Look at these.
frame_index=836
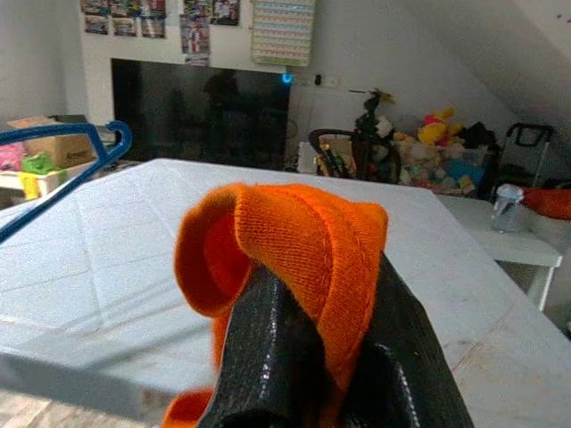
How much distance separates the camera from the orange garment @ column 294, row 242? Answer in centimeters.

approx. 6.1cm

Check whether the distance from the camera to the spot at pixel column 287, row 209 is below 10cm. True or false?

true

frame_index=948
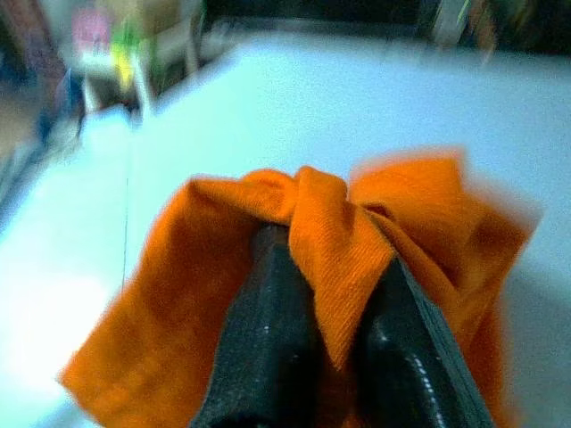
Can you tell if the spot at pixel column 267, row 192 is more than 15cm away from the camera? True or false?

false

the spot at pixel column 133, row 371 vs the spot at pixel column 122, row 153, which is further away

the spot at pixel column 122, row 153

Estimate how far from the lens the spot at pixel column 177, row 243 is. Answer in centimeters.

approx. 9.3cm

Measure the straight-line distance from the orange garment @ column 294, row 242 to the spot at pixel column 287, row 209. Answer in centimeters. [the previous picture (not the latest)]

approx. 0.7cm

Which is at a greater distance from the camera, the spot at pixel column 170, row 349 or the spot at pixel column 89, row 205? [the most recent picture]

the spot at pixel column 89, row 205

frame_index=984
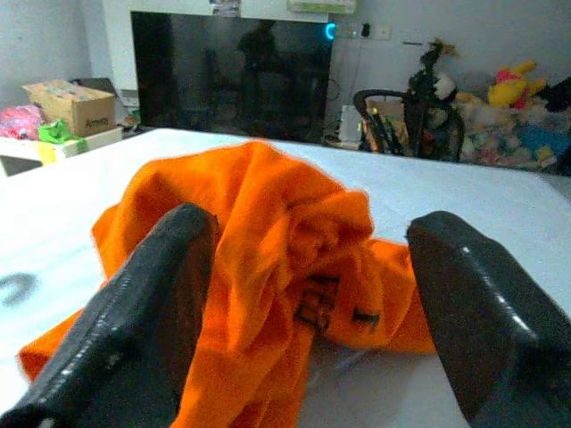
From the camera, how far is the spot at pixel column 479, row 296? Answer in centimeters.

approx. 6.6cm

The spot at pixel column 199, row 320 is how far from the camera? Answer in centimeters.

approx. 8.8cm

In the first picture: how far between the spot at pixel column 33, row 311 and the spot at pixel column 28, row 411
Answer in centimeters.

approx. 98.0cm

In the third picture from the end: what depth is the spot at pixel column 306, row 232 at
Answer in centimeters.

approx. 6.2cm

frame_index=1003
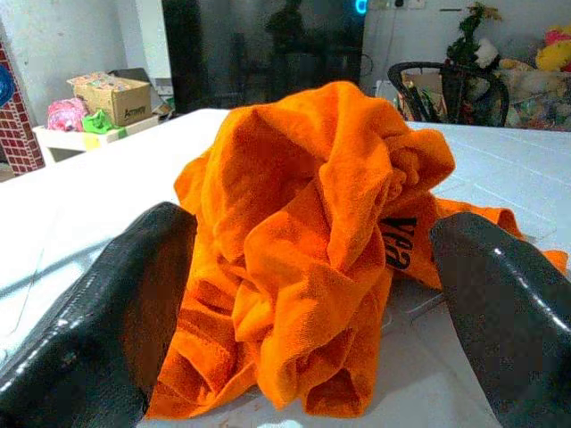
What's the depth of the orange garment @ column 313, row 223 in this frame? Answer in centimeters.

approx. 14.1cm

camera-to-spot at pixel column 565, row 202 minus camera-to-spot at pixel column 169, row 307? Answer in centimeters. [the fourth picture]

approx. 30.3cm

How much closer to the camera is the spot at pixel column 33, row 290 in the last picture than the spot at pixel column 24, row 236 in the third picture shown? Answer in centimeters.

9.5cm

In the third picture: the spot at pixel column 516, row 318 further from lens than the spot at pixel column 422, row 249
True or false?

false

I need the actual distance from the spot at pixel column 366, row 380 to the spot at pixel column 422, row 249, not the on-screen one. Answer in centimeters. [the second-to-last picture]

approx. 16.1cm

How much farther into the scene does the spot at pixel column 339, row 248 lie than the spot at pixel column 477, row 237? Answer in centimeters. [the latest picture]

approx. 4.8cm

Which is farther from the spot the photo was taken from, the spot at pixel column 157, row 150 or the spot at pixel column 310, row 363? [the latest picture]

the spot at pixel column 157, row 150

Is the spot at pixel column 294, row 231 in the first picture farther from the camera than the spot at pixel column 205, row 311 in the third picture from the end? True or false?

false

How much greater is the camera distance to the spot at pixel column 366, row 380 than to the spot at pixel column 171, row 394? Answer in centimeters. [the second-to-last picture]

approx. 15.5cm

